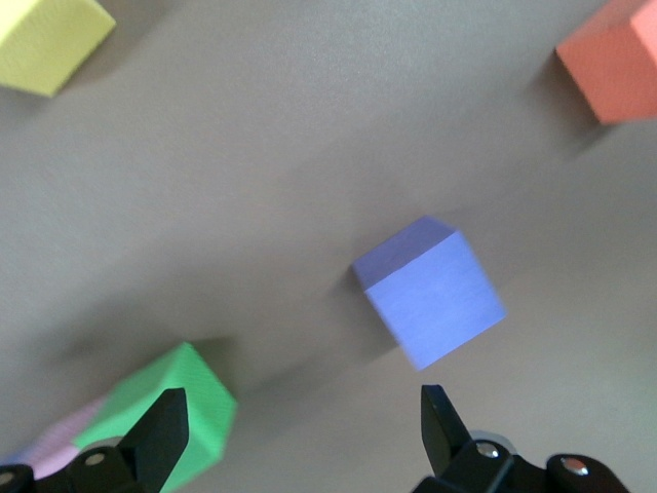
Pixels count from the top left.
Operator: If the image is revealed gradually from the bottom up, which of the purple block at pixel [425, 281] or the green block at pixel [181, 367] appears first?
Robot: the green block
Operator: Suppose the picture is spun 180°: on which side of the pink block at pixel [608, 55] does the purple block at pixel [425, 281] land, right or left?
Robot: right
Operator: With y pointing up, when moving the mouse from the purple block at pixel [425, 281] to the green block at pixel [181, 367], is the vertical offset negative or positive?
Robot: negative
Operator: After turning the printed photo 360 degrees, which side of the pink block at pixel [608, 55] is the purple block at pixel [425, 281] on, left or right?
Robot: left
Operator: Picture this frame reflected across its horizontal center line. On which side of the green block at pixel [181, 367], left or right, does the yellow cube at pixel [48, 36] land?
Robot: left
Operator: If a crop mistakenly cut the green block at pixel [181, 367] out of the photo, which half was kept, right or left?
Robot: right
